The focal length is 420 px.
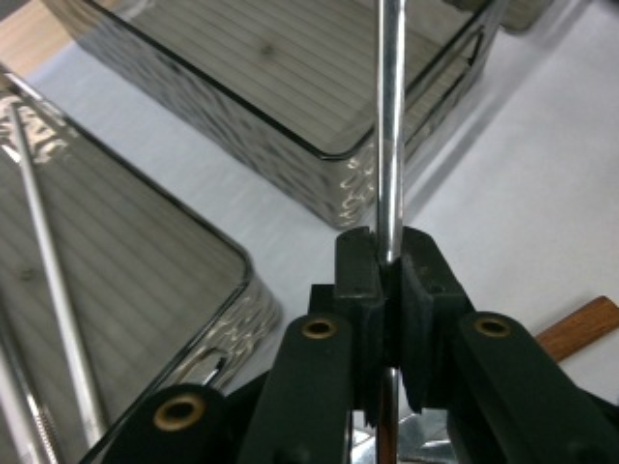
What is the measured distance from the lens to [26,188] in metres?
0.27

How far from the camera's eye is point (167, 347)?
0.721ft

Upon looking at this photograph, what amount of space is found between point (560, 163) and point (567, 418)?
0.23m

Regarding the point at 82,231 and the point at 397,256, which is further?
the point at 82,231

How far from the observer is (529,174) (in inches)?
9.17

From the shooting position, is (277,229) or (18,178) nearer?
(277,229)

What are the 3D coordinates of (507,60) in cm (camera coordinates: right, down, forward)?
(13.2, -11.4, 26.7)

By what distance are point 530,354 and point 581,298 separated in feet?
0.58

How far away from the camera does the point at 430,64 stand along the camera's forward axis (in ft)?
0.58

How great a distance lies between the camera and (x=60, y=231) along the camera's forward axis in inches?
10.01

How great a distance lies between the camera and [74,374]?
0.22 metres

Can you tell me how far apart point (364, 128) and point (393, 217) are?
0.18 metres

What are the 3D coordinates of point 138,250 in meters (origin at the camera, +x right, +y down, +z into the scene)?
(-0.095, 0.010, 0.244)

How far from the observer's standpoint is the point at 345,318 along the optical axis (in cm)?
7.6

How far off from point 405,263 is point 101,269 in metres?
0.20

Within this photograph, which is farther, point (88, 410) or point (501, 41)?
point (501, 41)

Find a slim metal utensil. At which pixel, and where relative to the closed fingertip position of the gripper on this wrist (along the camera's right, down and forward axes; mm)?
(389, 124), offset (-4, -28, -29)

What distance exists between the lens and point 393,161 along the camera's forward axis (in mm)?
85
